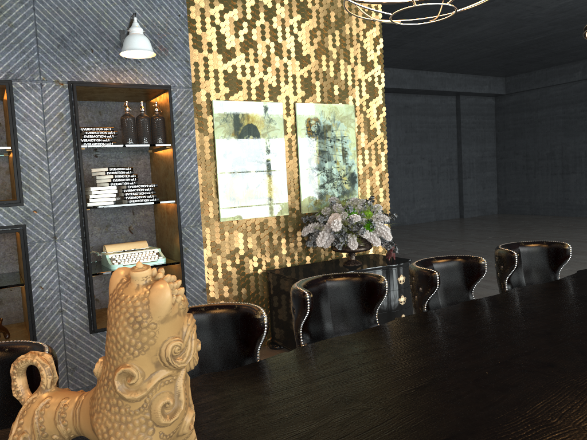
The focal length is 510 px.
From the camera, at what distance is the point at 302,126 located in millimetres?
4949

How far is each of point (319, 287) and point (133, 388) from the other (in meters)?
1.55

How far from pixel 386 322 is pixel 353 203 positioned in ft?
3.75

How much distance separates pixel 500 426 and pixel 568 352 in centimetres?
65

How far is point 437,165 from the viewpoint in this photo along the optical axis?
1551 centimetres

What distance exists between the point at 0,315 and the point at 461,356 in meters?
3.63

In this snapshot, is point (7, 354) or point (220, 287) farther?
point (220, 287)

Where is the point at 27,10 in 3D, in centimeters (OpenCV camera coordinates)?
(-183, -141, 349)

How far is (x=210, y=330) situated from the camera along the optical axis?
2.02 m

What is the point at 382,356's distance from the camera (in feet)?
6.12

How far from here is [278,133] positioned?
4807 mm

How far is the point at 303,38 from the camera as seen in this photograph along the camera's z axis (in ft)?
16.3

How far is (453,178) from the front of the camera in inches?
626

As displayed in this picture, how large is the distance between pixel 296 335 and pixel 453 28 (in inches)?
368

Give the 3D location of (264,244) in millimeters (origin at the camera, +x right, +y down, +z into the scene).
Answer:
(-274, 279, 4804)

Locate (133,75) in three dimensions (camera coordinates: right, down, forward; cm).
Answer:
(-122, -106, 387)

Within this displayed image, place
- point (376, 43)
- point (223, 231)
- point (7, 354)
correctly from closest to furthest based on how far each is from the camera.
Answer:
point (7, 354), point (223, 231), point (376, 43)

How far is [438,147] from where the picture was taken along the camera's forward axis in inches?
611

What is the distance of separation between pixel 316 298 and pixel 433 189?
1371 centimetres

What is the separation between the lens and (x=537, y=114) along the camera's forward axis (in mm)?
15318

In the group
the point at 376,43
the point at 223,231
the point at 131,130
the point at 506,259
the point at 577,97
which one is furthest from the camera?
the point at 577,97

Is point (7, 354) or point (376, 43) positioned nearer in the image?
point (7, 354)

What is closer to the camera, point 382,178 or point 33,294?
point 33,294
